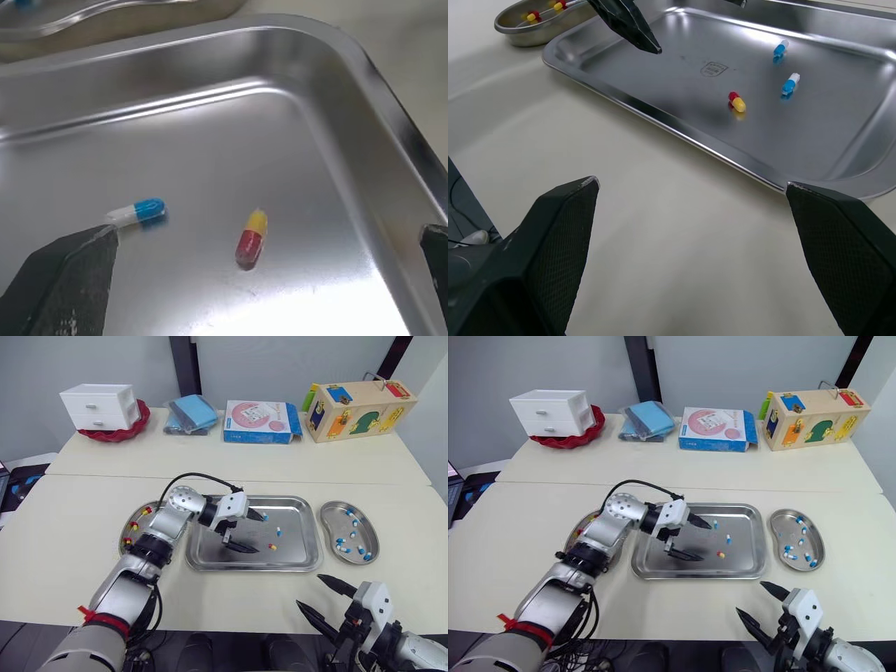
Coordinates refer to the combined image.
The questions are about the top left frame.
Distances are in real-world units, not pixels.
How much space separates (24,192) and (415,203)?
0.517ft

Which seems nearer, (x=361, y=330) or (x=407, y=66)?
(x=361, y=330)

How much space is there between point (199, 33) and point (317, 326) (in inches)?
5.62

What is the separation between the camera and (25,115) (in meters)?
0.212

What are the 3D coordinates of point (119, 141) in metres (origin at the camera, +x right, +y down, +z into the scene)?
(-0.047, -0.012, 0.204)

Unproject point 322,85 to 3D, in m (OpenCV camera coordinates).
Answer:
(0.045, -0.037, 0.201)

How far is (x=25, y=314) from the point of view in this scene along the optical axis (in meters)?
0.060

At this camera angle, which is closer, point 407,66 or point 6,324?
point 6,324

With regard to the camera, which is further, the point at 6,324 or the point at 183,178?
the point at 183,178

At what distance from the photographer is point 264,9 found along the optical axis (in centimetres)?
25.5

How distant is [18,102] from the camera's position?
0.211 m

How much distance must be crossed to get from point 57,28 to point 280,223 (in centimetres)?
15.5

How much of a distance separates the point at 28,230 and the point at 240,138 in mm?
96

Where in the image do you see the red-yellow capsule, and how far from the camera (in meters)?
(251, 238), 0.157 meters

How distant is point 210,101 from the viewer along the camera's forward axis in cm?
21.4

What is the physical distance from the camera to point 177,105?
0.214 m

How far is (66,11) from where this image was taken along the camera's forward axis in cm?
27.5

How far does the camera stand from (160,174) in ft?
0.619
